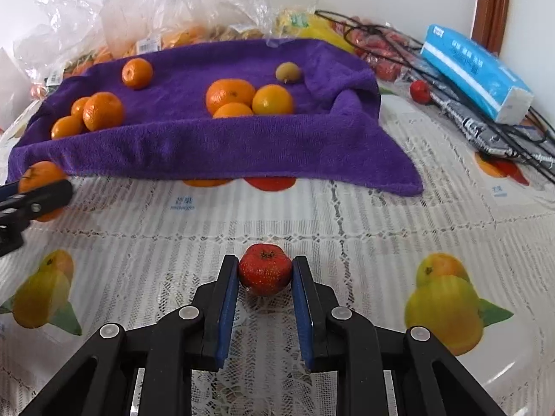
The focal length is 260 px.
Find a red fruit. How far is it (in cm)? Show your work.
Pixel: (265, 267)
Opposite edges: (239, 269), (291, 269)
Span in the image = 291 - 239 = 52 px
Physical span ≈ 2.2 cm
Distance = focal length × physical span / span in the image = 260 × 2.2 / 52 = 11.0 cm
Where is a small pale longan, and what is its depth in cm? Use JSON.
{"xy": [289, 71], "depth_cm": 24.8}
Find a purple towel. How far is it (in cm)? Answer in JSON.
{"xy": [169, 137], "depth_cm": 16.0}
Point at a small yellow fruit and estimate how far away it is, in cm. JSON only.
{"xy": [445, 305], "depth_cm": 10.5}
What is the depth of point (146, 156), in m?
0.168
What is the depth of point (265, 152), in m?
0.163
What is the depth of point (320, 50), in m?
0.257
